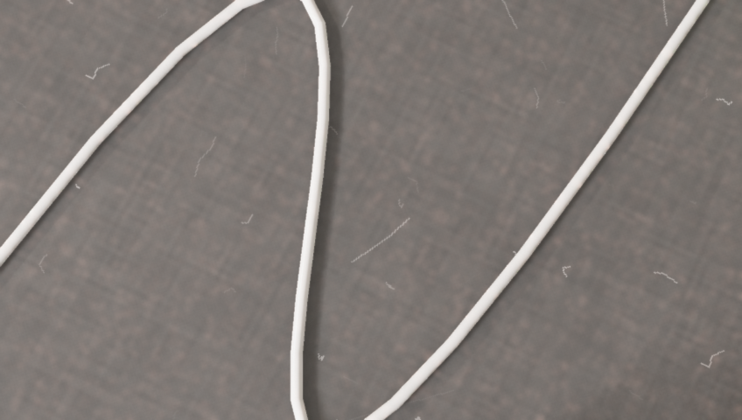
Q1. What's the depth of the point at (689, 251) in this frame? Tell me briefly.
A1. Maybe 66 cm.

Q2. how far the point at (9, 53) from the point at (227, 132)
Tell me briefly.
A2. My estimate is 9 cm.

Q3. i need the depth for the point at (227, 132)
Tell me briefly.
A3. Maybe 67 cm.

